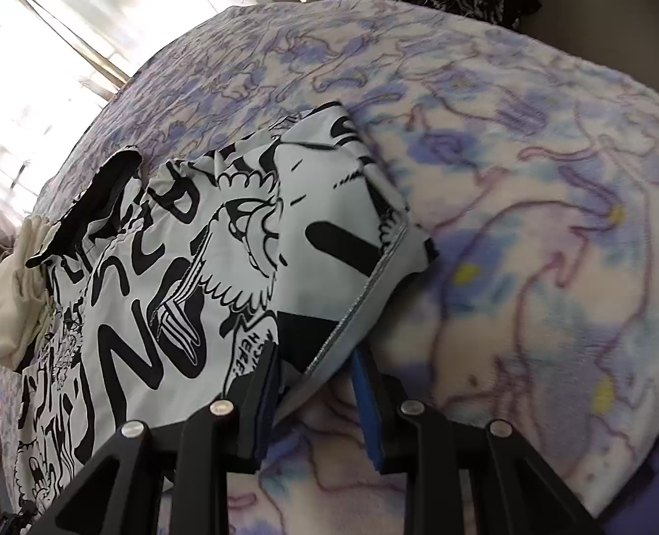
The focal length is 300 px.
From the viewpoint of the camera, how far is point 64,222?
0.344 m

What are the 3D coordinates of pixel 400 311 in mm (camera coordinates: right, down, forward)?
(34, 21, 142)

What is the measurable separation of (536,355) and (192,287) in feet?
0.673

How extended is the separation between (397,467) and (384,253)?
3.43 inches

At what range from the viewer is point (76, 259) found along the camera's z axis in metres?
0.330

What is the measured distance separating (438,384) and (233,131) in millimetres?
327

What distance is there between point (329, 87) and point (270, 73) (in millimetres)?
130

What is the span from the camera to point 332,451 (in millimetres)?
124

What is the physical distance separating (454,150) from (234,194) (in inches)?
6.31

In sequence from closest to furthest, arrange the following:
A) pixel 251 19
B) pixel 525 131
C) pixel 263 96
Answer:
pixel 525 131 → pixel 263 96 → pixel 251 19

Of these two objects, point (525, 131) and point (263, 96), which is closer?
point (525, 131)

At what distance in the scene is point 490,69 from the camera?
19.7 centimetres

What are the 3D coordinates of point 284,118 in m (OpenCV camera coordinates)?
(-0.043, -0.145, 0.264)

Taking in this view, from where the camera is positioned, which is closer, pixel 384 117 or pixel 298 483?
pixel 298 483

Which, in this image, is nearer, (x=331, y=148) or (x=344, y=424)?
(x=344, y=424)

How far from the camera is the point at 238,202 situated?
209 millimetres

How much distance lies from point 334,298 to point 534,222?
0.354 feet

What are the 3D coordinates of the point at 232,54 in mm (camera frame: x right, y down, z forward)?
(-174, -397, 431)

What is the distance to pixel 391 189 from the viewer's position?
0.487ft

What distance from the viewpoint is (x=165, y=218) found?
0.248 m

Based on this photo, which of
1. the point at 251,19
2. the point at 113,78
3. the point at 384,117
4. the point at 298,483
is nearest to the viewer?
the point at 298,483

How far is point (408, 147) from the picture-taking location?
19.1cm

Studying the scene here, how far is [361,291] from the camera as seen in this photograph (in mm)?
126
